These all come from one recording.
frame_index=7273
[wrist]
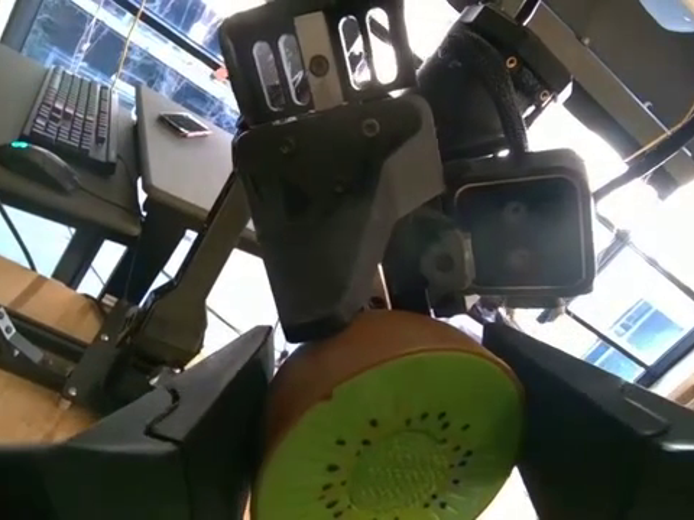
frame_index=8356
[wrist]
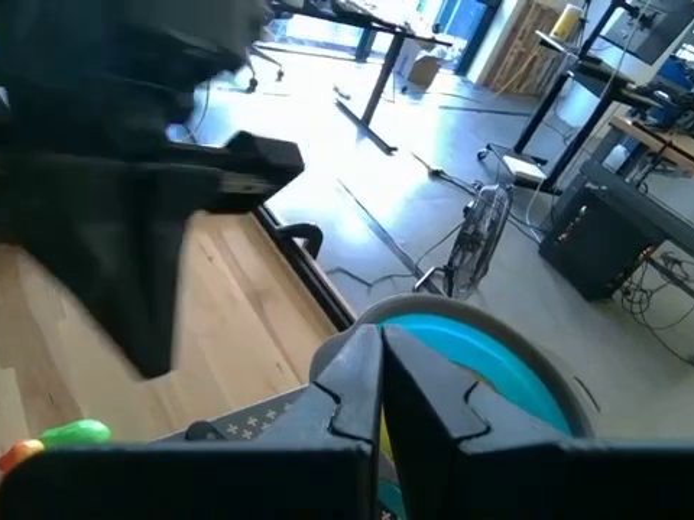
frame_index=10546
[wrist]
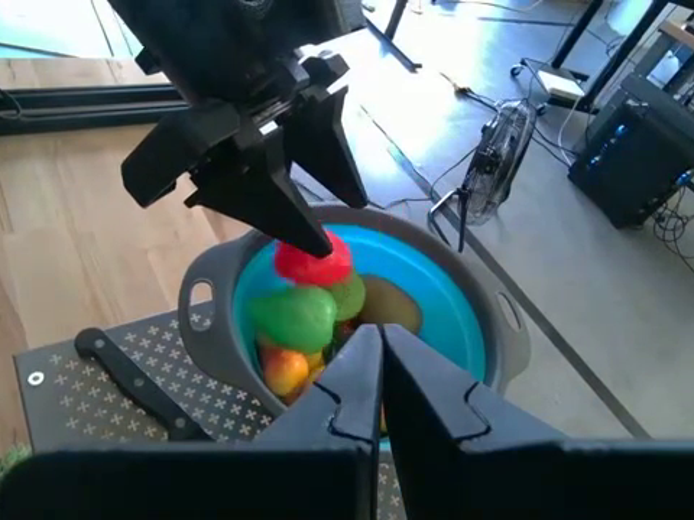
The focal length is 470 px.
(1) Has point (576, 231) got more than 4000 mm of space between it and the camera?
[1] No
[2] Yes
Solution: [1] No
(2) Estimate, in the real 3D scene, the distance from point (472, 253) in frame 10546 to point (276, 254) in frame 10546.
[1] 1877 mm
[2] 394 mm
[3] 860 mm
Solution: [1] 1877 mm
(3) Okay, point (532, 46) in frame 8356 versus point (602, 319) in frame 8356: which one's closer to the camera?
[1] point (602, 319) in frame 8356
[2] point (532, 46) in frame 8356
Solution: [1] point (602, 319) in frame 8356
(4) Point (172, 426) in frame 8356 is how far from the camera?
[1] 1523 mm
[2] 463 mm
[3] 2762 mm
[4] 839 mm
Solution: [2] 463 mm
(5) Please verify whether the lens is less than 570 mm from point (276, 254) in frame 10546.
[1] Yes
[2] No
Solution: [1] Yes
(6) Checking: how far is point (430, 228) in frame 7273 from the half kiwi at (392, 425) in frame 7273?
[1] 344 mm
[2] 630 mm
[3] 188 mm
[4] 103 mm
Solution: [4] 103 mm
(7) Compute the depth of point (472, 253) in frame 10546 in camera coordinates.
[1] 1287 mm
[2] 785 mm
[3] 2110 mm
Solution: [3] 2110 mm
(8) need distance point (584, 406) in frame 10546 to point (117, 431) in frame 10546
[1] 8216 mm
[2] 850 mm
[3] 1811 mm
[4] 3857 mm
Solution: [3] 1811 mm
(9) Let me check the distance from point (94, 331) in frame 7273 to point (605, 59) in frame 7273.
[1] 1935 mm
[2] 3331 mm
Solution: [2] 3331 mm
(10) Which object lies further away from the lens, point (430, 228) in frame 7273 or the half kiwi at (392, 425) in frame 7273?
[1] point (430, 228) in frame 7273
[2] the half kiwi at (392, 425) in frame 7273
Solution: [1] point (430, 228) in frame 7273
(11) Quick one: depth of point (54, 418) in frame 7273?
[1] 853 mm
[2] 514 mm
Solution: [2] 514 mm
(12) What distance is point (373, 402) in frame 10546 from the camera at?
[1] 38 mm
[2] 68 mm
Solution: [2] 68 mm
